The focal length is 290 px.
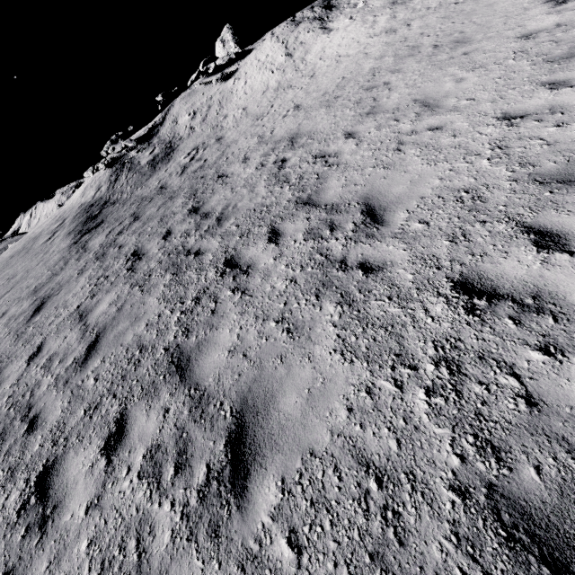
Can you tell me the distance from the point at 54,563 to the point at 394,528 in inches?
135

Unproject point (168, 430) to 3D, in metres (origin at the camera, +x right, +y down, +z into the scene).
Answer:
(-1.46, 1.76, 3.53)

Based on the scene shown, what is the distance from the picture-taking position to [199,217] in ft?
27.1

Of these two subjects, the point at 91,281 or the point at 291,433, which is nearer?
the point at 291,433

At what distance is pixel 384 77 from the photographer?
9727 millimetres

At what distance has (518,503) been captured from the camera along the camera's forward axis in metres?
2.00

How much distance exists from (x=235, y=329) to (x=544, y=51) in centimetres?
876

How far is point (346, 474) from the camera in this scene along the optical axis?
2.50 meters

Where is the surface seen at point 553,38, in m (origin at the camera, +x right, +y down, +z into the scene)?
(5.96, -5.58, 6.44)

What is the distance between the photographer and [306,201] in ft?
20.7

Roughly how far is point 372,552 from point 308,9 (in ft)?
100

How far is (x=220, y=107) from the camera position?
1841cm

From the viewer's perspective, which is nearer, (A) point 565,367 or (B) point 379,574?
(B) point 379,574

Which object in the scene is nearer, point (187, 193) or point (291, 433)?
point (291, 433)

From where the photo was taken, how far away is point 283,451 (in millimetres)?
2834

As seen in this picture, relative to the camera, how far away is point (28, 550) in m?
3.14

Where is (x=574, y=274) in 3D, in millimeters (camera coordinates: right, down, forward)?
(2894, -131, 2898)

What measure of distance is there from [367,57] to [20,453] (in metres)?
16.4

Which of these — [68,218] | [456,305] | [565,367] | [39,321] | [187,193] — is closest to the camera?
[565,367]

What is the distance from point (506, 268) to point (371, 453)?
8.27 ft

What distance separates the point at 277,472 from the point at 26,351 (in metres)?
6.95

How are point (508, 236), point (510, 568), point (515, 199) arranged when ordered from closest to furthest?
point (510, 568) → point (508, 236) → point (515, 199)

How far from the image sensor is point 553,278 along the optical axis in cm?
295
